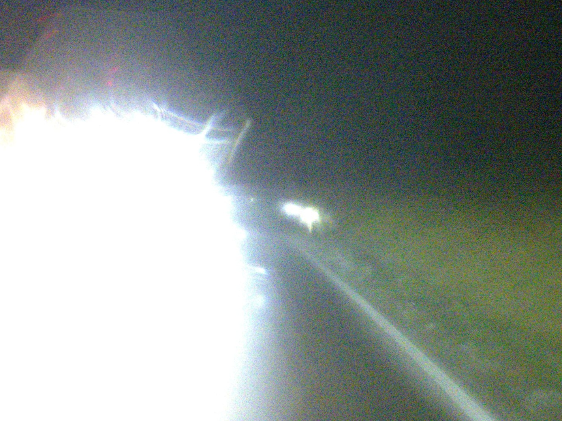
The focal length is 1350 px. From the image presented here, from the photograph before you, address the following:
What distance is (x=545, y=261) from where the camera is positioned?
1854cm

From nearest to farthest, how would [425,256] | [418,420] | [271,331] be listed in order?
[418,420]
[271,331]
[425,256]

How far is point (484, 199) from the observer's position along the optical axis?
2791 centimetres

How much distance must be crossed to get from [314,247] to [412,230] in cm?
241

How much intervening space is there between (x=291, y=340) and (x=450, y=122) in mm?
28827

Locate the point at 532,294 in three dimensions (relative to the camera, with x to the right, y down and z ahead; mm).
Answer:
(3033, 1006, 16350)

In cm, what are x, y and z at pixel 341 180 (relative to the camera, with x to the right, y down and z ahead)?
(260, -129, 5871)

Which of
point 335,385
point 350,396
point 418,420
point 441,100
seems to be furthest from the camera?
point 441,100

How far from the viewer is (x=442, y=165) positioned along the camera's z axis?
3781 centimetres

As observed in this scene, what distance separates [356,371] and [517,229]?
1240 centimetres

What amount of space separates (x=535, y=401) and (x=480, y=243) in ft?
44.8

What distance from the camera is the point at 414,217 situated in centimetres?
3365

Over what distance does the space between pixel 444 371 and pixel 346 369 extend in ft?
2.67

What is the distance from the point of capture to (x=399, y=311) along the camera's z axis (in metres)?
16.7

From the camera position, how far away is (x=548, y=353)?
12.4 meters

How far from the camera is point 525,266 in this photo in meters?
19.3

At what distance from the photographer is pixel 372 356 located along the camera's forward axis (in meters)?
12.1

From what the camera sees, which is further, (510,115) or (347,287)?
(510,115)

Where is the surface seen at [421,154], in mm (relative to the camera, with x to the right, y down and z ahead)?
(4958, -1970, 47768)

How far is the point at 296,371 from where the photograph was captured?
435 inches

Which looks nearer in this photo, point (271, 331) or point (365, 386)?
point (365, 386)

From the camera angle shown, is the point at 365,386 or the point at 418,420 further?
the point at 365,386

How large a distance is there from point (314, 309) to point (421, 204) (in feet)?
62.3
